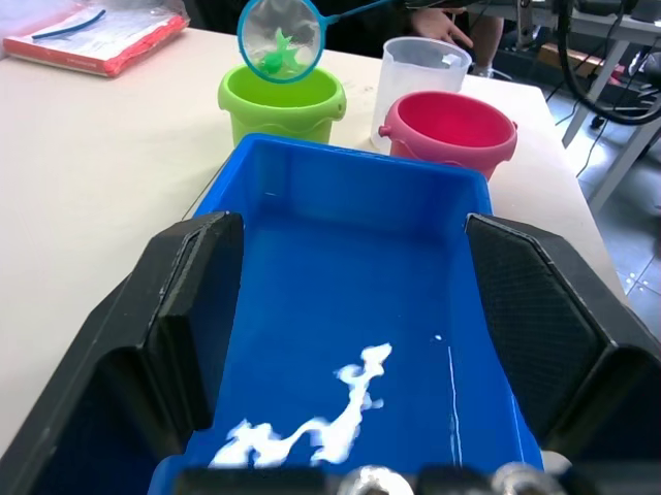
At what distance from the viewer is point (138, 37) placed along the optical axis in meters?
0.587

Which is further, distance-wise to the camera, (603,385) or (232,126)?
(232,126)

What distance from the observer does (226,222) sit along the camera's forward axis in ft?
0.270

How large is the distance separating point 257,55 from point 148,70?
0.337m

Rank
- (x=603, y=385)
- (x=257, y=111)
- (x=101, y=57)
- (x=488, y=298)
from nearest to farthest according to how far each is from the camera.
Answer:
(x=603, y=385) < (x=488, y=298) < (x=257, y=111) < (x=101, y=57)

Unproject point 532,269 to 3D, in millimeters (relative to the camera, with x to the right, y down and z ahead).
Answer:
(35, 4, 69)

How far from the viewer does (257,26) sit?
328 mm

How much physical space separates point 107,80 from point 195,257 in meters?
0.604

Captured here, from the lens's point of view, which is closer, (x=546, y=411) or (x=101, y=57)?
(x=546, y=411)

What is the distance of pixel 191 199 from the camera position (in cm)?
36.5

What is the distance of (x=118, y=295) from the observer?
0.062 metres

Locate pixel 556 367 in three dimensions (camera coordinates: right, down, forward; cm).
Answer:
(3.6, 1.9, 6.4)

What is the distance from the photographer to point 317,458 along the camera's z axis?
0.207m

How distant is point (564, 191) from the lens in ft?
1.455

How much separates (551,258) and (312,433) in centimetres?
18.4

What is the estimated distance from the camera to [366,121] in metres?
0.502

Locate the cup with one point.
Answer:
(419, 77)

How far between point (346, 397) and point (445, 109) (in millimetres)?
280
